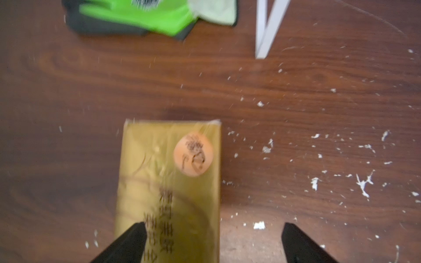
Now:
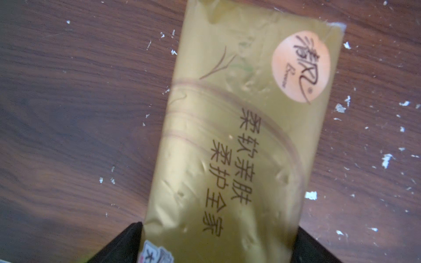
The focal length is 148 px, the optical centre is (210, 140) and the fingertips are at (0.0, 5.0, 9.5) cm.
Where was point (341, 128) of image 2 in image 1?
[271, 164]
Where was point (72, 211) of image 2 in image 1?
out of view
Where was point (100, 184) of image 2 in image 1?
[86, 248]
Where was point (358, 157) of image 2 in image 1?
[290, 185]
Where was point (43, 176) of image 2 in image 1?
[40, 250]
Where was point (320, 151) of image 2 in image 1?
[258, 187]
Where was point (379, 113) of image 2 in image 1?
[298, 147]
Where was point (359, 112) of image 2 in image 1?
[282, 149]
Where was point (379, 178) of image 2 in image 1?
[313, 199]
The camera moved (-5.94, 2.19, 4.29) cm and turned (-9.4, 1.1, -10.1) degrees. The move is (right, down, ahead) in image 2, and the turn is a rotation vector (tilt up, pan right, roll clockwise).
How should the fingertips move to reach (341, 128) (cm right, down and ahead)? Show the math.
In image 1: (271, 164)
Lens distortion: small
Without the rotation = (271, 164) rotated by (9.4, -1.1, 10.1) degrees = (264, 149)
Disparity in x = 264 - 341 = -77 px
Pixels from centre = 264 - 210 = 54 px
Depth = (focal length * move right - pixels from centre * move ahead) / disparity = (148 * (-5.94) - 54 * 4.29) / (-77) = (-879.12 - 231.66) / (-77) = -1110.78 / (-77) = 14.4 cm
Right of the camera = (x - centre x) * depth / focal length = (341 - 210) * 14.4 / 148 = 12.7 cm
Down from the camera = (y - centre y) * depth / focal length = (128 - 140) * 14.4 / 148 = -1.2 cm
From the fingertips = (right, down, depth) - fingertips = (12.7, -1.2, 14.4) - (0.0, 5.0, 9.5) = (12.7, -6.2, 4.9) cm
Is that point where the fingertips would close? no
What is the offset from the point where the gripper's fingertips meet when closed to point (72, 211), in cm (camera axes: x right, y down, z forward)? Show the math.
In image 1: out of view, so can't triangulate
Estimated depth ~ 14.0 cm
Right of the camera ~ -13.1 cm
Down from the camera ~ 6.2 cm
From the fingertips = (right, down, depth) - fingertips = (-13.1, 6.2, 14.0) - (0.0, 5.0, 9.5) = (-13.1, 1.2, 4.5) cm
Is that point where the fingertips would close? no
